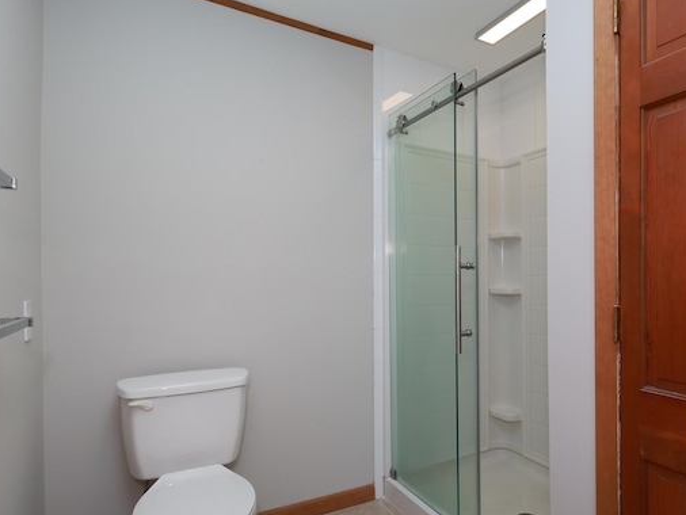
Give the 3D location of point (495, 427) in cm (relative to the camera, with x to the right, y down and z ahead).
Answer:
(103, 115, 286)

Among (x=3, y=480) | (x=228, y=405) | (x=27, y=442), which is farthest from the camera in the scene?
(x=228, y=405)

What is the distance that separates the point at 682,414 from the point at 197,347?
1.78 metres

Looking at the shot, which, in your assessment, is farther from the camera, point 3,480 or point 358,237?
point 358,237

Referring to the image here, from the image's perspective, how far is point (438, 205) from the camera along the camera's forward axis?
2095 mm

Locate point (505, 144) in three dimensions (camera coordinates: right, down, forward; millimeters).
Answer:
(1072, -742, 2872)

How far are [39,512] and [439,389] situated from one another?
1669mm

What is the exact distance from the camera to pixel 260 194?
7.10ft

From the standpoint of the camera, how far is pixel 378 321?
243cm

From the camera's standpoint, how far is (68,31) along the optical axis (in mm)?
1861

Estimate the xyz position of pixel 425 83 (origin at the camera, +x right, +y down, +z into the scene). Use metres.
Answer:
(0.49, -1.02, 2.61)

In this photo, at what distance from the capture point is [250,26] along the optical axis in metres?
2.18

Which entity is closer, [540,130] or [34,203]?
[34,203]

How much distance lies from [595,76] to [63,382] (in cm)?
214

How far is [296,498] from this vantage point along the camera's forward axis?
218cm

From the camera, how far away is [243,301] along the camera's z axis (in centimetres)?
211

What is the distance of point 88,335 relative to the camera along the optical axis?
1847 millimetres

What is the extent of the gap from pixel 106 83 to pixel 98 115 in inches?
5.5

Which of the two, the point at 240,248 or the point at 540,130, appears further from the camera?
the point at 540,130

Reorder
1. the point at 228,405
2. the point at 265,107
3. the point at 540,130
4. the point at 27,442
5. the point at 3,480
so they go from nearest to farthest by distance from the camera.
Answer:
the point at 3,480
the point at 27,442
the point at 228,405
the point at 265,107
the point at 540,130

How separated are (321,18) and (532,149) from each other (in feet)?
4.67

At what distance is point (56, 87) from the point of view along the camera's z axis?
183 centimetres

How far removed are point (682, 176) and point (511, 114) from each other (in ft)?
6.52
